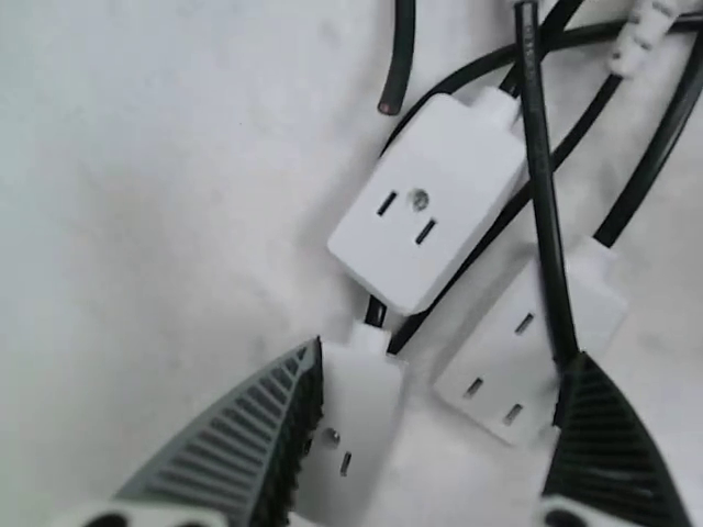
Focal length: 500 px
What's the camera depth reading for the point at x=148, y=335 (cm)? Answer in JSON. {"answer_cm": 15.2}
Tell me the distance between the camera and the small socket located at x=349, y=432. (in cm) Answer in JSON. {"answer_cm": 13.3}
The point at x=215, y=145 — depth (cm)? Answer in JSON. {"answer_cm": 13.1}
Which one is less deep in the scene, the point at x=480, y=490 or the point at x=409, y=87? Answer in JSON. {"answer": "point at x=409, y=87"}
